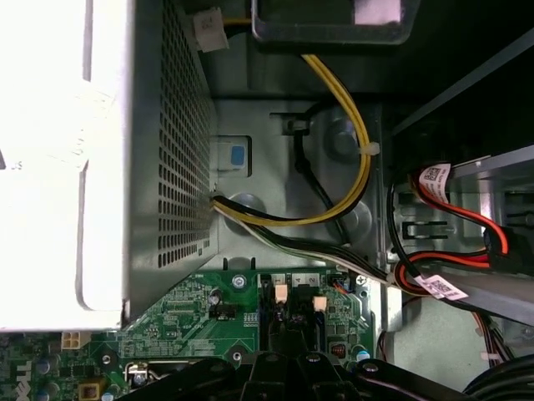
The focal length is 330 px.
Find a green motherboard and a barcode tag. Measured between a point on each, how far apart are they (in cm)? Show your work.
Green motherboard: pixel (180, 330), depth ≈ 19.3 cm
Barcode tag: pixel (432, 179), depth ≈ 14.7 cm
Difference in the image plane ≈ 15.1 cm
Depth difference = 19.3 − 14.7 = 4.6 cm
Total distance = √(difference in the image plane² + depth difference²) = √(15.1² + 4.6²) = 15.8 cm
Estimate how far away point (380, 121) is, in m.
0.21
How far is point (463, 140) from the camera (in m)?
0.14
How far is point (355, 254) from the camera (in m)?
0.19
